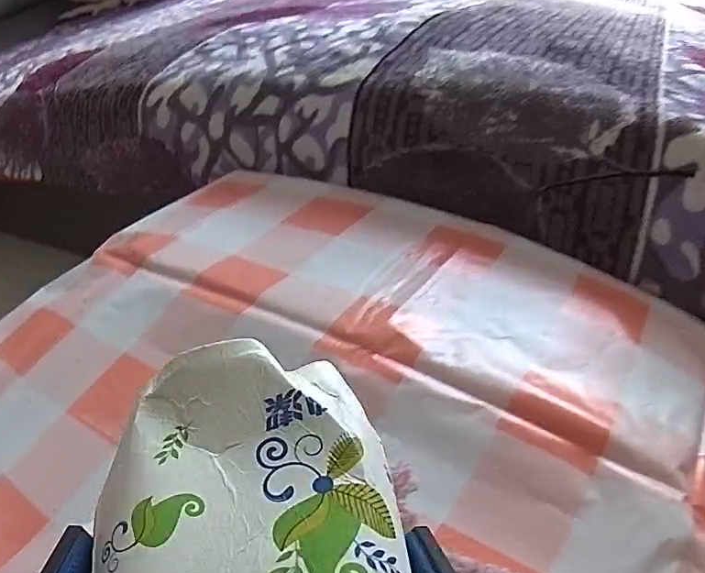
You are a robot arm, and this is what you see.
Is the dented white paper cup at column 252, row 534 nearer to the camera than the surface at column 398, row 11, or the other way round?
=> the dented white paper cup at column 252, row 534
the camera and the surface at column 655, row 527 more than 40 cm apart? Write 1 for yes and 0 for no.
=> 0
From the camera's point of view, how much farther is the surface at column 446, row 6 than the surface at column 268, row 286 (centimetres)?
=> 34.2 cm
